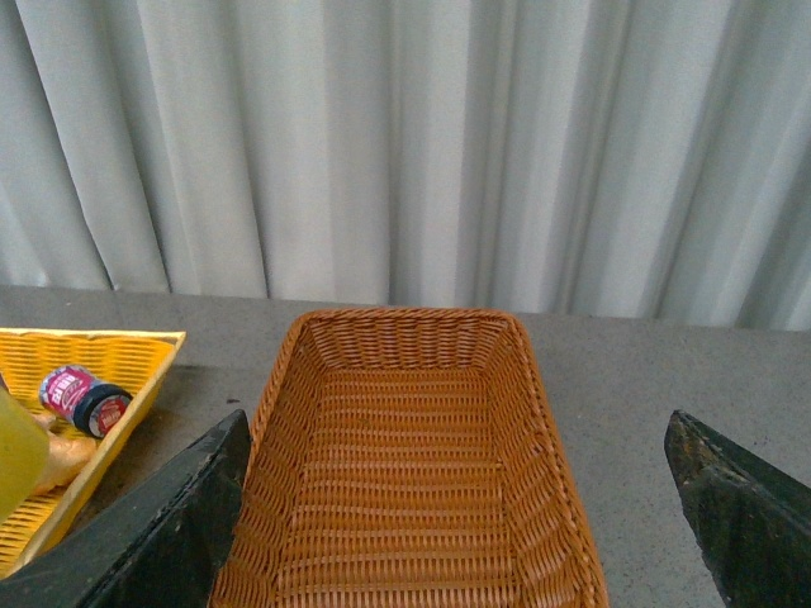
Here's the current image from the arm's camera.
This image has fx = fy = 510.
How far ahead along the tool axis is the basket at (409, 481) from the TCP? Close to 0.214 metres.
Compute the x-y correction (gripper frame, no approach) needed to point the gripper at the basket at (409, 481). It's 0.005 metres left and 0.263 metres down in the gripper's frame.
